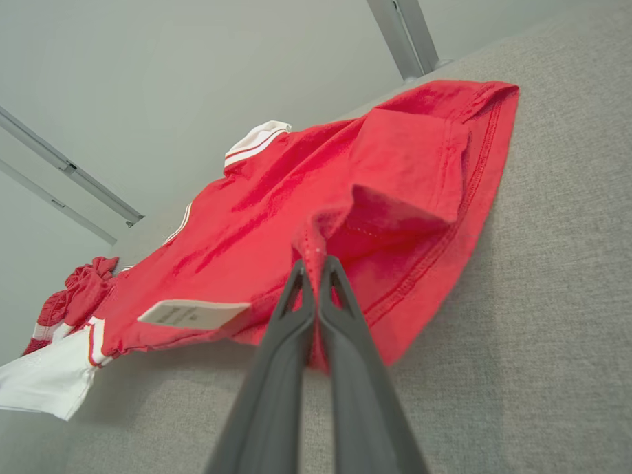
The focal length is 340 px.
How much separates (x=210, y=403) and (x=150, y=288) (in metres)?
0.15

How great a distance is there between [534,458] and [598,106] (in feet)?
0.72

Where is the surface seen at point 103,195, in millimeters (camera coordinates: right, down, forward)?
(-704, -139, 1094)

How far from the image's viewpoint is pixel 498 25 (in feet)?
1.92

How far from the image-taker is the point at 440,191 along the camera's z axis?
0.22m

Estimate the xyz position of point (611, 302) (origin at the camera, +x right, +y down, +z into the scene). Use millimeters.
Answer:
(135, 30, 155)

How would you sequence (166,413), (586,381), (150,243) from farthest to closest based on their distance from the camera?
(150,243) → (166,413) → (586,381)

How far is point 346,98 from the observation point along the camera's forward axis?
0.73 m

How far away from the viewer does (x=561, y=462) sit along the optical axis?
0.14m

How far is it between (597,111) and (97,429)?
494 mm

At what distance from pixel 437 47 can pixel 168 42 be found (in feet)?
1.78

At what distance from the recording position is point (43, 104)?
0.87 m

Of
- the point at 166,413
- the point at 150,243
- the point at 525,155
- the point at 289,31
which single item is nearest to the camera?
the point at 525,155

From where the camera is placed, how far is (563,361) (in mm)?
153

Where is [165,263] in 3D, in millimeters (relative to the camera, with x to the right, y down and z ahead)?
(-169, 29, 375)

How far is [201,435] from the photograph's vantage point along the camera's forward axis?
243mm

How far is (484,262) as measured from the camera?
0.652 ft

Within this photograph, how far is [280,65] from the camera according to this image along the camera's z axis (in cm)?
69.6

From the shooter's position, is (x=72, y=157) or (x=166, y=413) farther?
(x=72, y=157)

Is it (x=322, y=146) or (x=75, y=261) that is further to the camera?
(x=75, y=261)

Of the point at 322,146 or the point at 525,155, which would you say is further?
the point at 322,146

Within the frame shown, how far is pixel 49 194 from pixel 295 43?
0.84 meters

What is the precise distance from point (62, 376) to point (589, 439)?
35.7 cm
